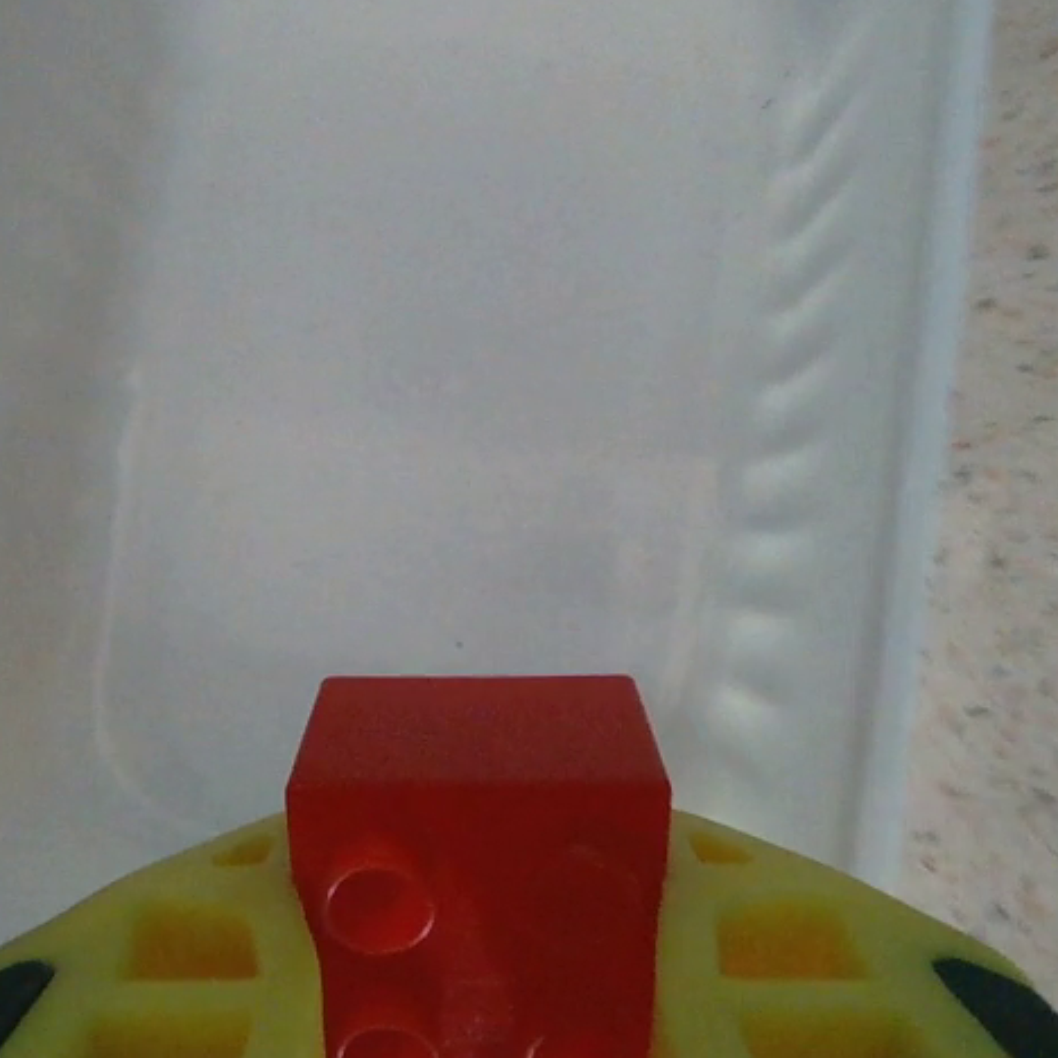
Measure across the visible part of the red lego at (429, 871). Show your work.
Physical span: about 2.9 cm
Edges: (292, 871), (663, 871)
Apparent span = 663 - 292 = 371 px
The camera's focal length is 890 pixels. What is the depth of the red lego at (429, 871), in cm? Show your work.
Depth = focal length * physical span / apparent span = 890 * 2.9 / 371 = 7.0 cm
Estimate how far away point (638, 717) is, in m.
0.078
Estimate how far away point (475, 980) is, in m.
0.069
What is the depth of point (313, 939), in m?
0.070
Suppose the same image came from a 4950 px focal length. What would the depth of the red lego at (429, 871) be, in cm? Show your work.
Depth = focal length * physical span / apparent span = 4950 * 2.9 / 371 = 38.7 cm
